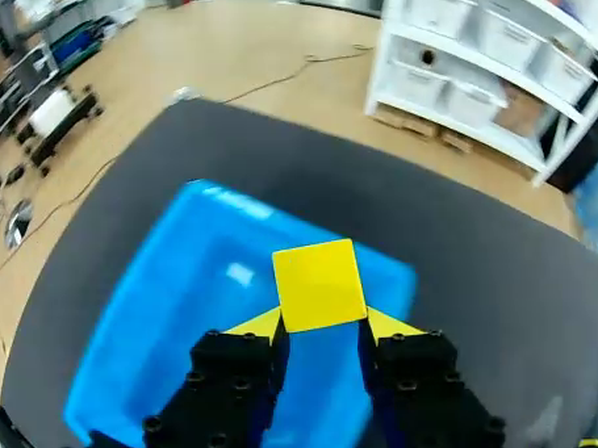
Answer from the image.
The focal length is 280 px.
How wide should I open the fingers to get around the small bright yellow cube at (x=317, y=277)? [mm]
33mm.
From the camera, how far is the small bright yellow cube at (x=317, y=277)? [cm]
10.8cm.
